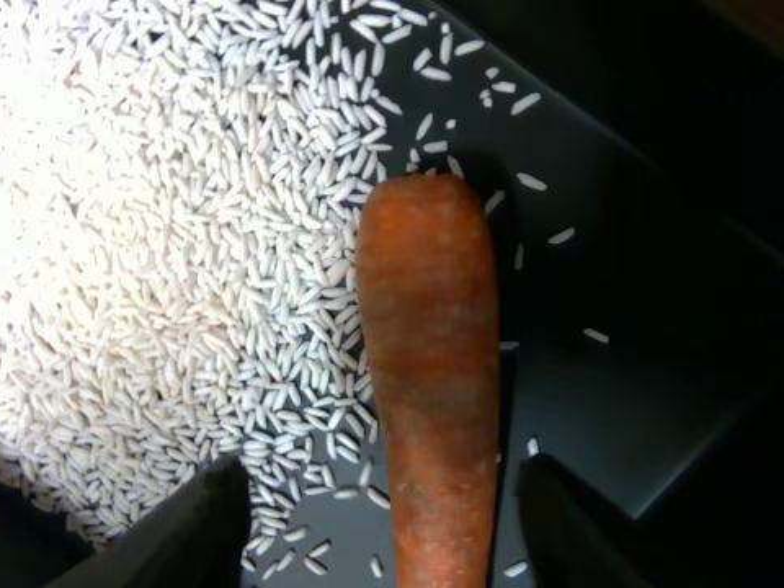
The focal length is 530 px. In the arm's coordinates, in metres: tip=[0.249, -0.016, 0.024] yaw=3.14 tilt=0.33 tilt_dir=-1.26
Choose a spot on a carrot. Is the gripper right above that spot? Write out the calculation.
Carrot: pixel (428, 296)
Spot straight below the gripper: (381, 452)
Error right in the picture ≈ 0.009 m
Error up in the picture ≈ 0.033 m
Picture right, in the arm's axes = (cos(yaw), sin(yaw)) = (cos(3.14), sin(3.14)) = (-1.000, 0.002)
Picture up, in the arm's axes = (-sin(yaw), cos(yaw)) = (-0.002, -1.000)
Move = error right × picture right + error up × picture up = 0.009 × (-1.000, 0.002) + 0.033 × (-0.002, -1.000) = (-0.009, -0.033) m
Goal = tip + move = (0.249, -0.016) + (-0.009, -0.033) = (0.240, -0.049) m
Distance to move = √((-0.009)² + (-0.033)²) = 0.034 m
Lined up (within 0.02 m)? 0.034 ≥ 0.02, so no
